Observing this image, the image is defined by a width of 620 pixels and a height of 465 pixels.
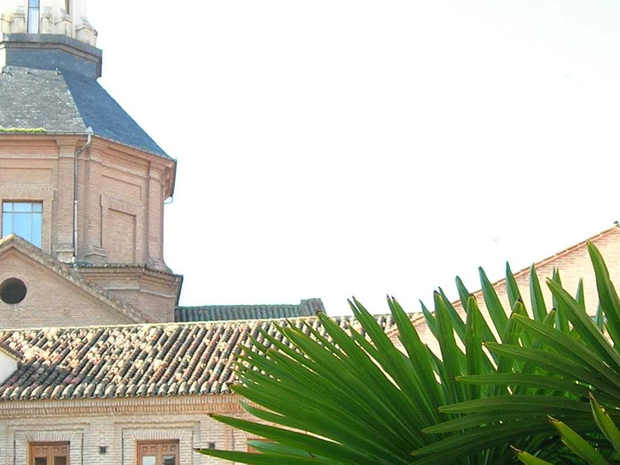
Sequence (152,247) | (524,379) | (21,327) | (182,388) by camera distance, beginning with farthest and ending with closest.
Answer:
(152,247), (21,327), (182,388), (524,379)

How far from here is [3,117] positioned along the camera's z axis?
147 ft

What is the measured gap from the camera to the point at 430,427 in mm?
4809

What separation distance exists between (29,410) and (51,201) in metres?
13.5

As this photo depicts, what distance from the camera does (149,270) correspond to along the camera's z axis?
1741 inches

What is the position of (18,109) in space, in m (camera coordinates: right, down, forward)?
(-8.45, -3.56, 45.19)

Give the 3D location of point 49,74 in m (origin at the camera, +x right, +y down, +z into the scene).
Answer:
(-7.85, -4.78, 46.99)

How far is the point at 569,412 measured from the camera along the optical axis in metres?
4.68

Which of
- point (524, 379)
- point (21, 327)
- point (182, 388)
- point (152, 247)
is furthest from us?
point (152, 247)

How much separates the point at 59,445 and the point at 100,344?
117 inches

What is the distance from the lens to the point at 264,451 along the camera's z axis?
5351 millimetres

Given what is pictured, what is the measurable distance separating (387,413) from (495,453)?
38 cm

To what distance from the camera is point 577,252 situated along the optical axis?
86.4 ft

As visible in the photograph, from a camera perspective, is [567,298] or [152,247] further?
[152,247]

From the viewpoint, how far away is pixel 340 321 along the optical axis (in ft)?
19.4

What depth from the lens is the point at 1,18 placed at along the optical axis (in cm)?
4850

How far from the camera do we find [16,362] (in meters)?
32.6

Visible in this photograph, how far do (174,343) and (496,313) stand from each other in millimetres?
27964

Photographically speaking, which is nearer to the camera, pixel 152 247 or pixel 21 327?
pixel 21 327

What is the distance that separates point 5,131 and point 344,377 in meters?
40.1

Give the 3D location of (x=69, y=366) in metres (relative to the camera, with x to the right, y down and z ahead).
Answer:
(-5.01, 2.79, 32.42)

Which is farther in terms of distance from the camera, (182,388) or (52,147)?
(52,147)

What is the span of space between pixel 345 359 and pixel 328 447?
0.29 metres
